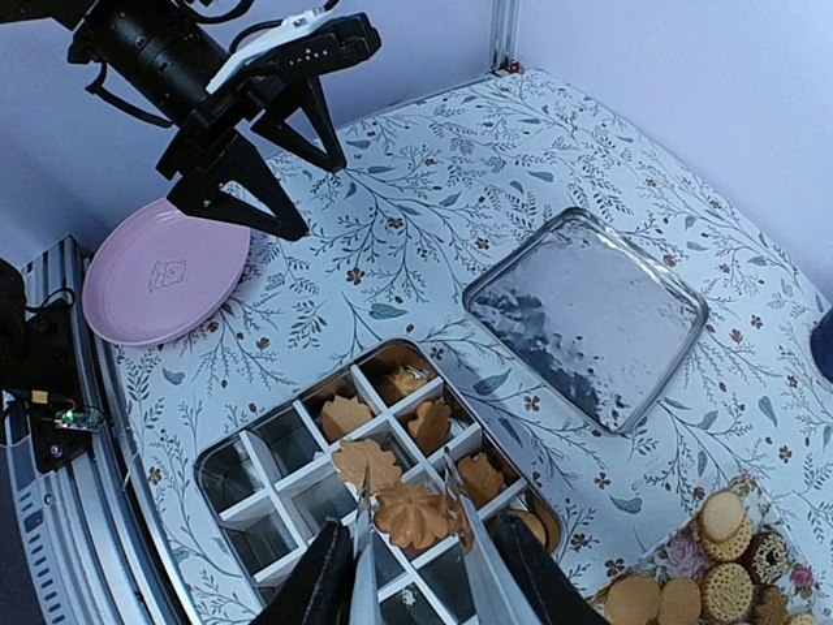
Which side of centre would the round pink plate near [163, 275] appear on in a copy of this photo wrongly mirrored left-to-right once, left or right? Right
From the point of view of a person staring straight into this camera, is the shiny square metal tray near [585, 319] toward their left or right? Left
If a crop mistakenly cut the part of the round pink plate near [163, 275] out of the photo, which half was removed, right or left? Left
